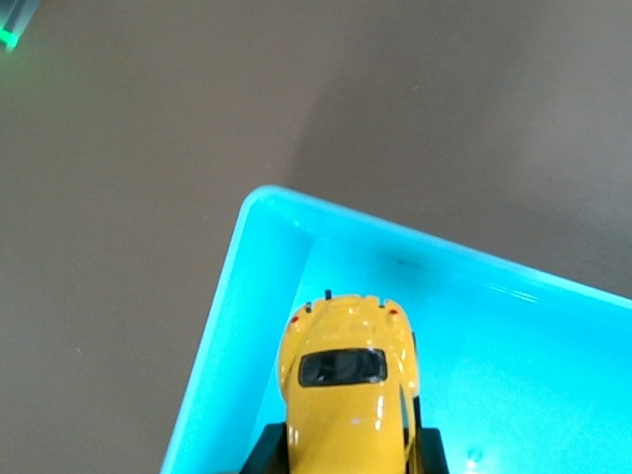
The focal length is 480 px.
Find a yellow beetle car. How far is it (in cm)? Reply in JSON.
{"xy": [349, 383], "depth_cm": 14.1}
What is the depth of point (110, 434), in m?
0.34
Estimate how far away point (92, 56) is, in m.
0.35
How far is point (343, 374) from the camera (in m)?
0.14
